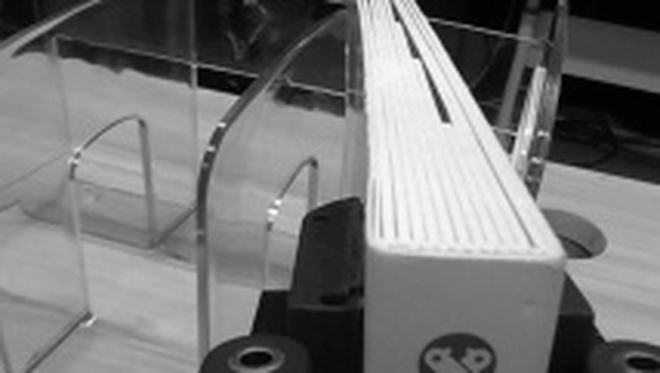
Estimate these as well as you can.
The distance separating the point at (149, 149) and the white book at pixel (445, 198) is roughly 24.8 cm.
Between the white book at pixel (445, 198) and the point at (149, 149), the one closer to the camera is the white book at pixel (445, 198).
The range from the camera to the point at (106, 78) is 26.4 cm.
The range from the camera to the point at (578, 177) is 42.9 cm.
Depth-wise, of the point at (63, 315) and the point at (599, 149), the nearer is the point at (63, 315).
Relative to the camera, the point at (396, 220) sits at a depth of 6.8 cm.
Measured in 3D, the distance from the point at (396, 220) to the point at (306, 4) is 23.4 cm.
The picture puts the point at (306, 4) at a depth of 28.8 cm.
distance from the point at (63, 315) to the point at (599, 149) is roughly 186.4 cm
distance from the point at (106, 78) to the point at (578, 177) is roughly 29.9 cm
